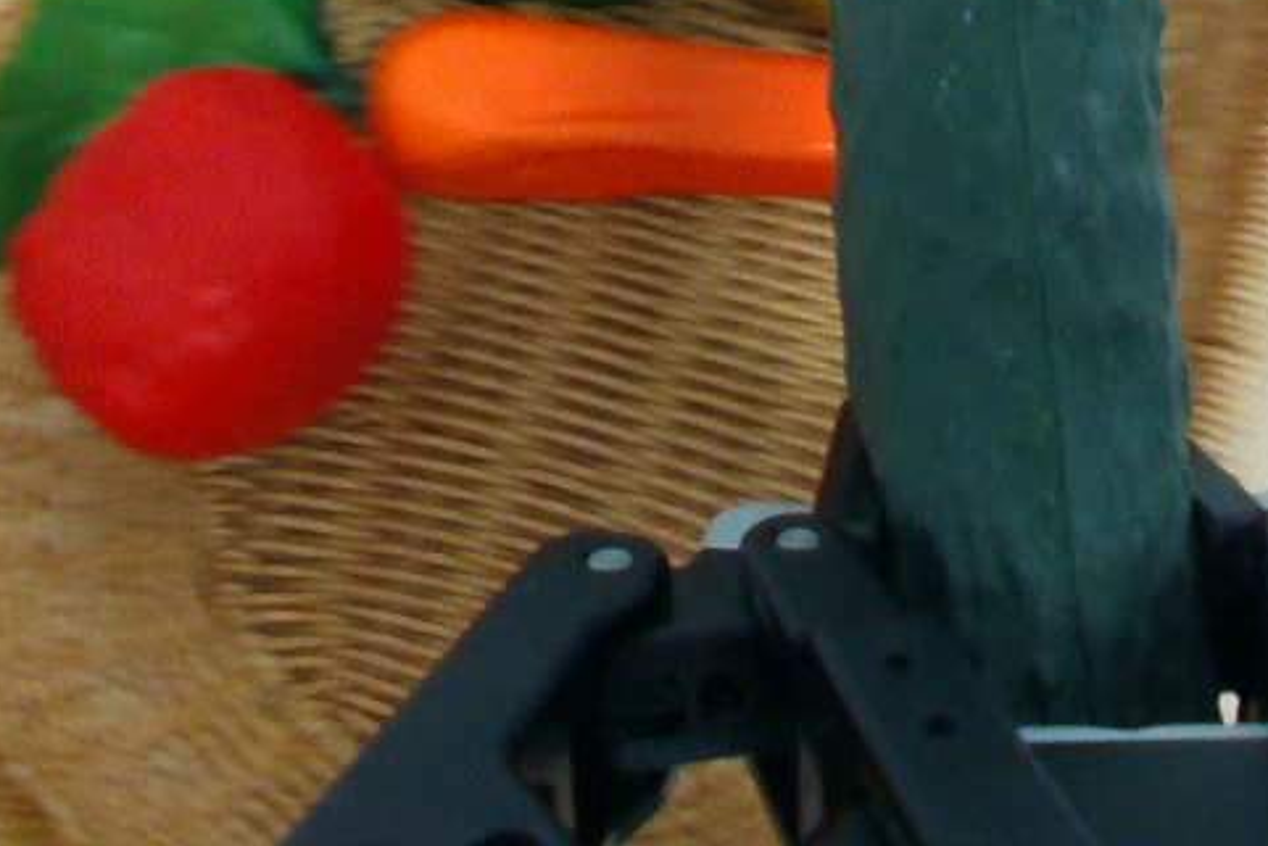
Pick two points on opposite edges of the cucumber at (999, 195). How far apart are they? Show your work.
True span ≈ 3.3 cm
Edges: (836, 207), (1165, 184)
Span in the image = sqrt((1165 - 836)^2 + (207 - 184)^2) = 330 px
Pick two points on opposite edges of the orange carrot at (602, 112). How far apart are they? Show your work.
True span ≈ 4.0 cm
Edges: (602, 27), (602, 201)
Span in the image = 201 - 27 = 174 px
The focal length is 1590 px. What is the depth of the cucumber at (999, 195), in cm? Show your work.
Distance from the camera = focal length * true span / span in the image = 1590 * 3.3 / 330 = 15.9 cm
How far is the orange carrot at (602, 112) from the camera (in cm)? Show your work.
Distance from the camera = focal length * true span / span in the image = 1590 * 4.0 / 174 = 36.6 cm
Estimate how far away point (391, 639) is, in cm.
35.4
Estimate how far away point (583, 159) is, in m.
0.36
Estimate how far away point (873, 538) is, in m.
0.15
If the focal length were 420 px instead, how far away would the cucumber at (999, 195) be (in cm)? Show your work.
Distance from the camera = focal length * true span / span in the image = 420 * 3.3 / 330 = 4.2 cm
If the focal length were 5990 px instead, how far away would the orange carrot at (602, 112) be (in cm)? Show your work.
Distance from the camera = focal length * true span / span in the image = 5990 * 4.0 / 174 = 137.7 cm
